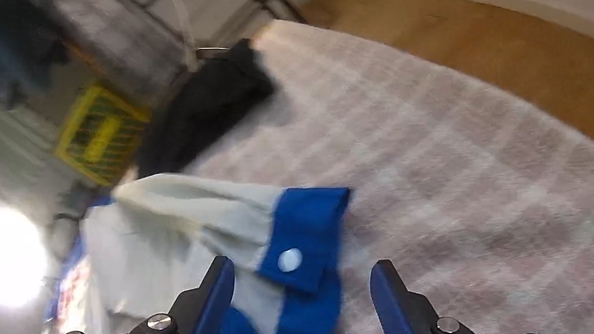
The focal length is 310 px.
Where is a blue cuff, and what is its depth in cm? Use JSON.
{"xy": [307, 221], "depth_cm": 19.1}
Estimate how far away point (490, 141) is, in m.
0.159
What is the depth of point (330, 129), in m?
0.259
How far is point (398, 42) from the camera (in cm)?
78.4
